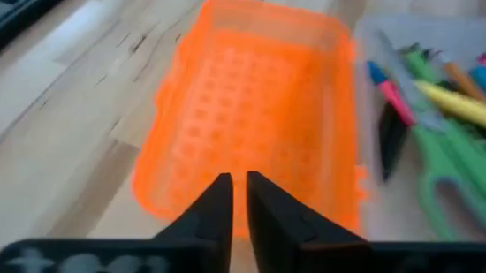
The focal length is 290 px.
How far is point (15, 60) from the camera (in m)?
0.31
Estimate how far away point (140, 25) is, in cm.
33.2
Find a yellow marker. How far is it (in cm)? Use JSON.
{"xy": [467, 108], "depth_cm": 21.0}
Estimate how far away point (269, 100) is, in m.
0.25
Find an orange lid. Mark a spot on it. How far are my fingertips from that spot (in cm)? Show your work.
Where the fingertips would meet: at (241, 186), depth ≈ 11.0 cm
Orange lid: at (257, 115), depth ≈ 24.3 cm
Ahead = object depth − fingertip depth = 24.3 − 11.0 = 13.3 cm
Right of the fingertips ≈ 2.6 cm
Down from the fingertips ≈ -3.7 cm
Total distance = √(ahead² + right² + down²) = √(13.3² + 2.6² + (-3.7)²) = 14.0 cm
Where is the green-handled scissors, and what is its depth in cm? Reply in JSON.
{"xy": [459, 163], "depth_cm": 19.5}
